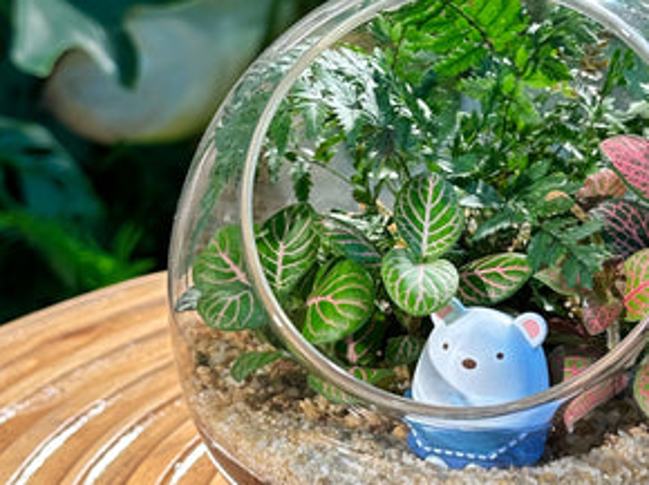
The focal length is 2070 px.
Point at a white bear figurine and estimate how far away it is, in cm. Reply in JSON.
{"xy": [482, 381], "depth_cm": 44.1}
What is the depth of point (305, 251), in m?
0.458
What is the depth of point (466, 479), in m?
0.442
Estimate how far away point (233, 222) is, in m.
0.469
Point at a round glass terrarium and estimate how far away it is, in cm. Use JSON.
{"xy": [506, 289], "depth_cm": 45.0}
